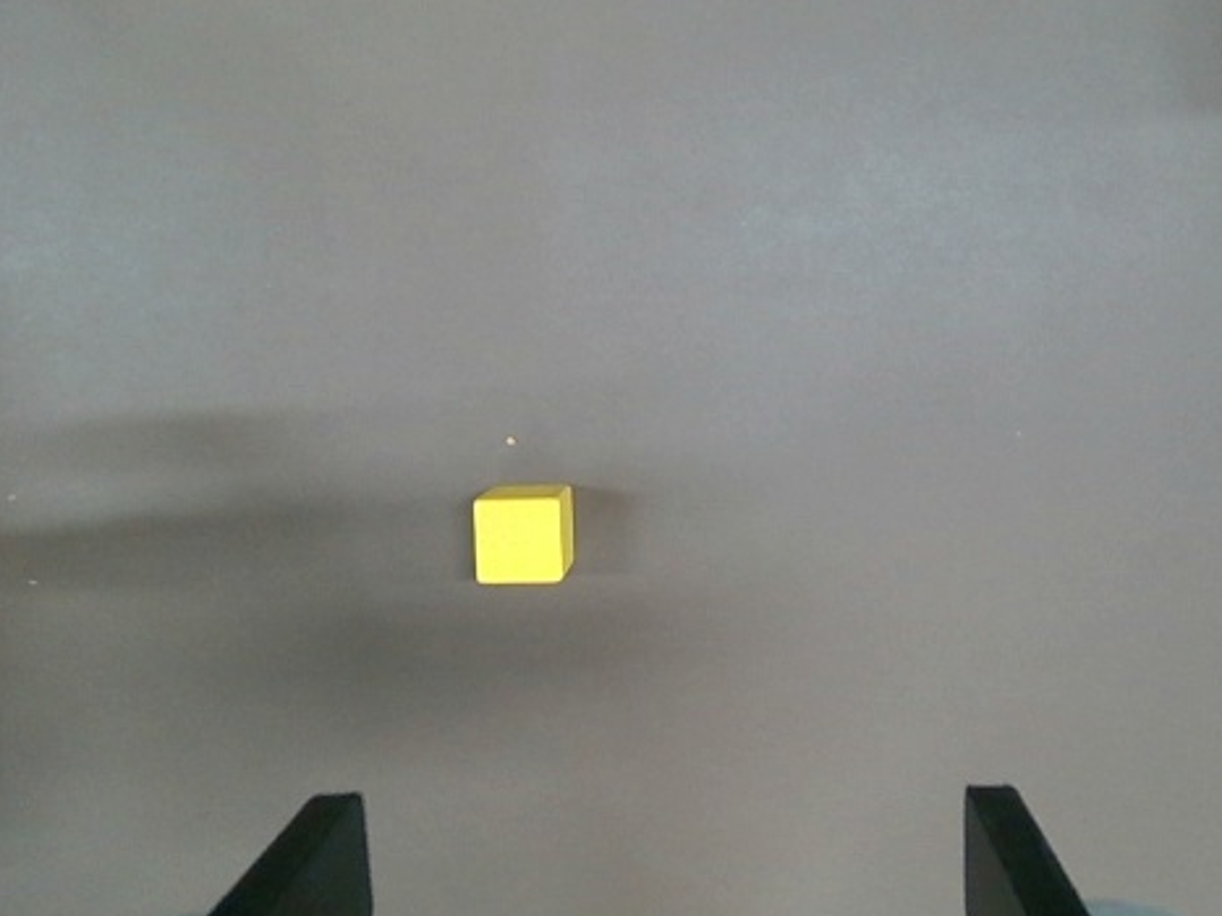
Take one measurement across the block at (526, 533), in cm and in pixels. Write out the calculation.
True size ≈ 5.3 cm
Edge pixels: (474, 533), (571, 533)
Size in the image = 571 - 474 = 97 px
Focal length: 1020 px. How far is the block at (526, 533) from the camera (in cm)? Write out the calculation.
Distance from the camera = focal length * true size / size in the image = 1020 * 5.3 / 97 = 55.7 cm
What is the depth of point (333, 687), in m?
0.631
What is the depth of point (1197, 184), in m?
0.599
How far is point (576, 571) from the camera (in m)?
0.623
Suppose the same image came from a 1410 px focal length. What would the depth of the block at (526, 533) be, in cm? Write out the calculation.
Distance from the camera = focal length * true size / size in the image = 1410 * 5.3 / 97 = 77.0 cm
